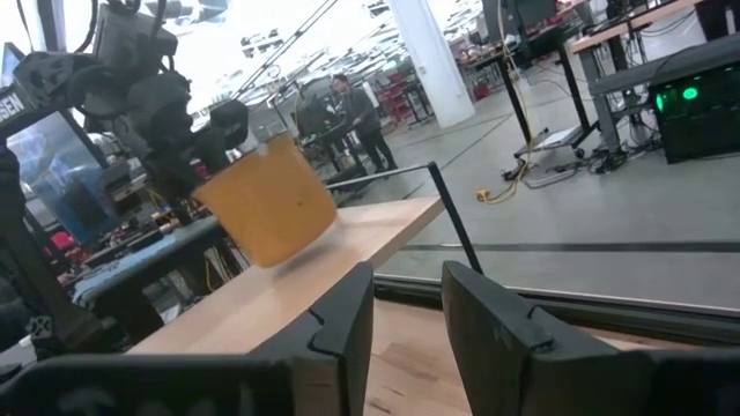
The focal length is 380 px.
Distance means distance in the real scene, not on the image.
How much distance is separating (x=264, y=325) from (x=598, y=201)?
238.2 cm

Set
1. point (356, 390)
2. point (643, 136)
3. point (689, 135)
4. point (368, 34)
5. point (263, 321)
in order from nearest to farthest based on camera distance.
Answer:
point (356, 390), point (263, 321), point (689, 135), point (643, 136), point (368, 34)

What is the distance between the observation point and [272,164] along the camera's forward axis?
335 mm

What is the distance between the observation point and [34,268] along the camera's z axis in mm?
565

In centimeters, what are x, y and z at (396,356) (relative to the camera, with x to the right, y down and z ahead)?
(2.7, 15.9, 40.3)

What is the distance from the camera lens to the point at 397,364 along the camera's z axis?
0.39 meters

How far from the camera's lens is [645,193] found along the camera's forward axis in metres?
2.03

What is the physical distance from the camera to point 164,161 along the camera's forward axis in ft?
1.30

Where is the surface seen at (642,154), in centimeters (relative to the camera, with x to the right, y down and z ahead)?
(181.2, -37.0, 247.7)

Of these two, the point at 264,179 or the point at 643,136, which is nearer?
the point at 264,179

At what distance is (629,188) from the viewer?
2.15m

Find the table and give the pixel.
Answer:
[312, 242]

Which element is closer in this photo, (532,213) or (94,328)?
(94,328)

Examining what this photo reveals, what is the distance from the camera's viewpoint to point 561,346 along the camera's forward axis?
0.192ft

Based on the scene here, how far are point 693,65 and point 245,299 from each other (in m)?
2.57

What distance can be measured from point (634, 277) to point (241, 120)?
165.1 cm

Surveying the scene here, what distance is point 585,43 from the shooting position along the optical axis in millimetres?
2372

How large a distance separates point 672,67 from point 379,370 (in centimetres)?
251.1
